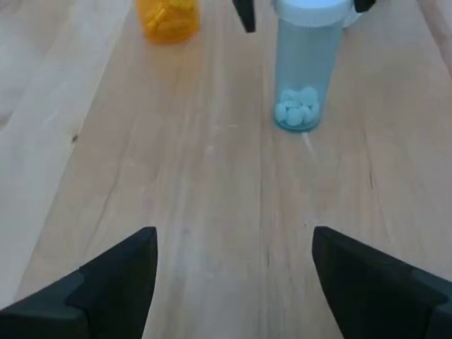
**tool tip to the orange bottle at (169, 16), distance please
[centimetres]**
It's 14.8 cm.

**How big a vertical shift, in the gripper's own frame, aims the gripper at the white cap at (329, 14)? [centimetres]**
Approximately 7.1 cm up.

**Along the tool's pointing axis, how far past the tip is the white cap at (329, 14)? [centimetres]**
2.0 cm or so.

